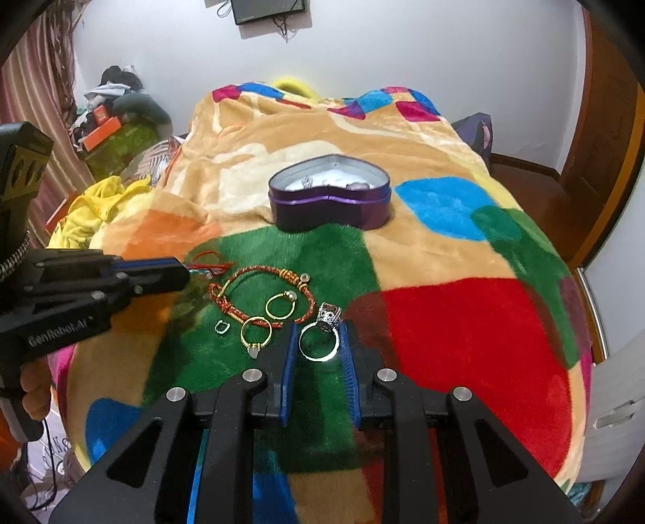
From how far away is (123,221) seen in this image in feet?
0.675

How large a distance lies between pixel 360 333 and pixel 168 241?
17.9 cm

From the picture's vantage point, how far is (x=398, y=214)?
20.0 cm

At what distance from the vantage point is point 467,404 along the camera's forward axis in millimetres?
55

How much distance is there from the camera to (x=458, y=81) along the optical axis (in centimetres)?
96.7

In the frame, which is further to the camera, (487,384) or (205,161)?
(205,161)

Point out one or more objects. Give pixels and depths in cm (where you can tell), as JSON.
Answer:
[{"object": "silver ring", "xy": [318, 342]}, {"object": "pale stone", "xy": [256, 333], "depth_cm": 14.2}, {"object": "red-and-gold braided bracelet", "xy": [257, 294]}, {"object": "gold ring", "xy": [280, 305]}, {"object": "patchwork blanket", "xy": [463, 323], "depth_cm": 12.2}, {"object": "purple heart-shaped tin", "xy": [330, 202], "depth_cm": 18.2}]

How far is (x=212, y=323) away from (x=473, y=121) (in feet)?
5.017

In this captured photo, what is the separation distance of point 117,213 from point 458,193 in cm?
68.3

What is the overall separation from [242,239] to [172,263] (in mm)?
78

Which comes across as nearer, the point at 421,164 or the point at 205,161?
the point at 421,164

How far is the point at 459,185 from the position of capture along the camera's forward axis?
0.719ft

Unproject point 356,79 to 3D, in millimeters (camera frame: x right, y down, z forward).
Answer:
(238, -1068, 1109)

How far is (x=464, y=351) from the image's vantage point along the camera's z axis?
4.42 inches

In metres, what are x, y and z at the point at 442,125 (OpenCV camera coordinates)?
(0.340, -0.375, 0.520)

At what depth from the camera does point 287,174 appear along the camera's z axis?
214mm

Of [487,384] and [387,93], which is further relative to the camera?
[387,93]

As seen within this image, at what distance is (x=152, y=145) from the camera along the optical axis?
4.537 feet
